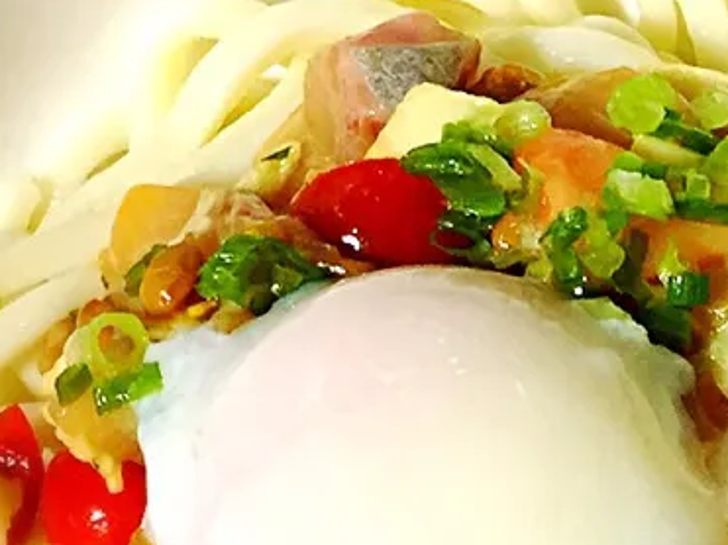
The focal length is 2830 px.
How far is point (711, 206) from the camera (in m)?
0.275
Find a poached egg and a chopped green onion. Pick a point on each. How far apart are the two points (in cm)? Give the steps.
Poached egg: at (452, 526), depth ≈ 24.7 cm
Chopped green onion: at (256, 273), depth ≈ 27.0 cm
Gap across the image ≈ 3.1 cm
Depth gap = 27.0 − 24.7 = 2.3 cm
Total distance = √(gap across the image² + depth gap²) = √(3.1² + 2.3²) = 3.9 cm
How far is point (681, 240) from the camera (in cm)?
27.3
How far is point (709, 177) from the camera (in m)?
0.278
